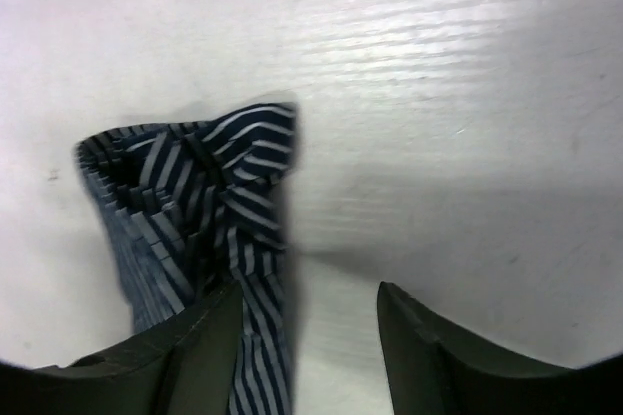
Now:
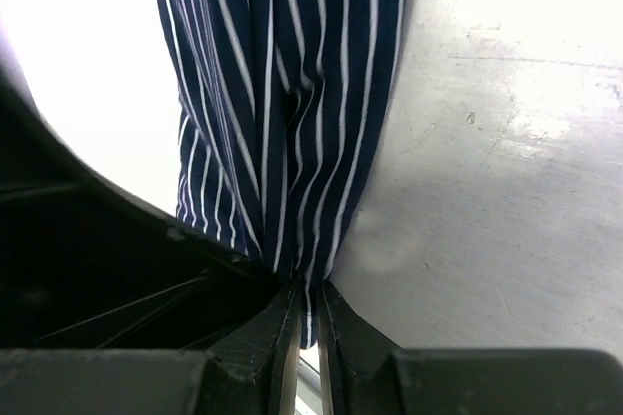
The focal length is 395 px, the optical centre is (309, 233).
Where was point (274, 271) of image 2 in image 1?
moved
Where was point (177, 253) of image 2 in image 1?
moved
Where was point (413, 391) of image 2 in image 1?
on the gripper
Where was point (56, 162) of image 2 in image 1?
moved
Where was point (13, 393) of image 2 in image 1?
on the gripper
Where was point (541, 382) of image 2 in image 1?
on the gripper
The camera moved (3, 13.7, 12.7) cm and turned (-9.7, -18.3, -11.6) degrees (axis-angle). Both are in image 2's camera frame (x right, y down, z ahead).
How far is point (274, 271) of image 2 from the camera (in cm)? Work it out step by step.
In image 1: it moved, so can't triangulate
Estimated depth ≈ 14.0 cm
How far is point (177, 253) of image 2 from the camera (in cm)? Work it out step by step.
In image 1: it moved, so can't triangulate
Estimated depth ≈ 11.5 cm
